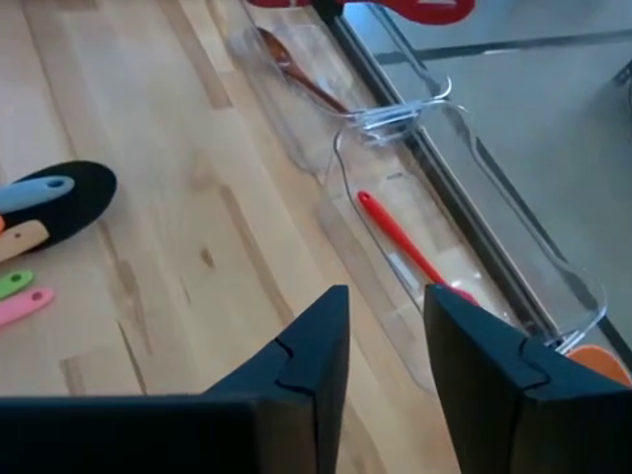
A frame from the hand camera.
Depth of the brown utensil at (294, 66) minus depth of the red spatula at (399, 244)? 8.5cm.
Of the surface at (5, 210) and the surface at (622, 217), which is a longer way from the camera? The surface at (622, 217).
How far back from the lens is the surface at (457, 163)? 52.6cm.
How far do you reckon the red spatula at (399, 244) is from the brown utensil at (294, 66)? 26.6cm.
